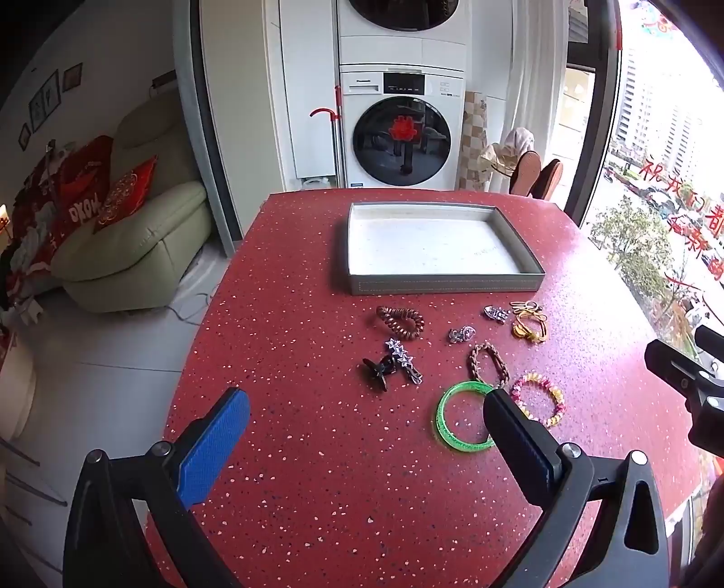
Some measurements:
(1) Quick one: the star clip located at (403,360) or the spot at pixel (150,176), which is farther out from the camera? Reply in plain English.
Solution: The spot at pixel (150,176), by depth.
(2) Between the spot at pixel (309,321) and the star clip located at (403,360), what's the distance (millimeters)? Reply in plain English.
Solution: 128 mm or so.
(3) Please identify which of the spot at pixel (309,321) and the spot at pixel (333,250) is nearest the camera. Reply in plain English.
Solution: The spot at pixel (309,321) is the nearer one.
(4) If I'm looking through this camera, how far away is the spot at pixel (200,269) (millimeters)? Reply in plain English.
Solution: I'd estimate 1296 mm.
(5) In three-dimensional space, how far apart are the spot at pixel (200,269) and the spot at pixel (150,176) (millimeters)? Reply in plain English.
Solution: The distance is about 596 mm.
